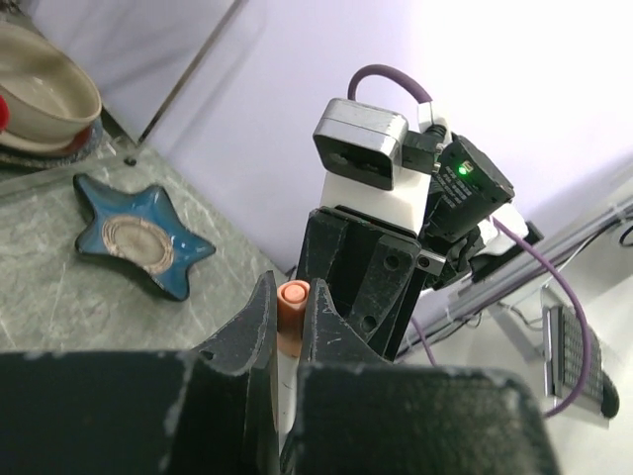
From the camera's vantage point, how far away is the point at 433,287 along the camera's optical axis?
13.58 inches

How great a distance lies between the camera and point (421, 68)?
26.14 inches

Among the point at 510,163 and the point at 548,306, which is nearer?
the point at 548,306

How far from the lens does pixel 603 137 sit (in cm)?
65.7

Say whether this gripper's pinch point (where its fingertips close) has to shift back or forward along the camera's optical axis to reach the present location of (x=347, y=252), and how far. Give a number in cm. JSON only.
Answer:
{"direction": "forward", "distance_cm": 6.6}

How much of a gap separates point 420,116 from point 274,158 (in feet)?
1.976

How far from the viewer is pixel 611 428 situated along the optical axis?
0.854m

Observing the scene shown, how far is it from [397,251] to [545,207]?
659mm

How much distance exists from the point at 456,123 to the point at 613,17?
10.44 inches

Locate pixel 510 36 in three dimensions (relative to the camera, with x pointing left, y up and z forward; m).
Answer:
(-0.319, 0.332, 0.624)

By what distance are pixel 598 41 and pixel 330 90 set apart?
1.422 feet

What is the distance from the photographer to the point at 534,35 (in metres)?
0.617

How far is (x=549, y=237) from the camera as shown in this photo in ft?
2.409

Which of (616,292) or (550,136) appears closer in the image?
(550,136)

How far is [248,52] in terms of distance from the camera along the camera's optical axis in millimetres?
702

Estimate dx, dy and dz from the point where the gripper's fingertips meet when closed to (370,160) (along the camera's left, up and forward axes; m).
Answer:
(-0.032, 0.056, 0.037)

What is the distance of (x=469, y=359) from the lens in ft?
3.043

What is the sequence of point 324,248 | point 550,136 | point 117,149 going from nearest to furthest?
1. point 324,248
2. point 117,149
3. point 550,136

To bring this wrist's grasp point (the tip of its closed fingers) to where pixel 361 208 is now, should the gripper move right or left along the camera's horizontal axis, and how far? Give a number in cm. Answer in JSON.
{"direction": "right", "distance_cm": 3.2}

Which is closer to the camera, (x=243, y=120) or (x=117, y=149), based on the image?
(x=117, y=149)

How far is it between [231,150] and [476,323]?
620mm

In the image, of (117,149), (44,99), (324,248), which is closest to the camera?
(324,248)

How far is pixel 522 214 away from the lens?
2.391 feet

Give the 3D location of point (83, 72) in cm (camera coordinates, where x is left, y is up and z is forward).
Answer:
(32.0, 23.1, 52.9)

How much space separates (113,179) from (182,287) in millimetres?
233

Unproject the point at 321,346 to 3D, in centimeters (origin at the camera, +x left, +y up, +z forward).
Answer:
(-0.1, -2.3, 8.2)

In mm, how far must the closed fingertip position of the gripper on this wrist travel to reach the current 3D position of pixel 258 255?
641
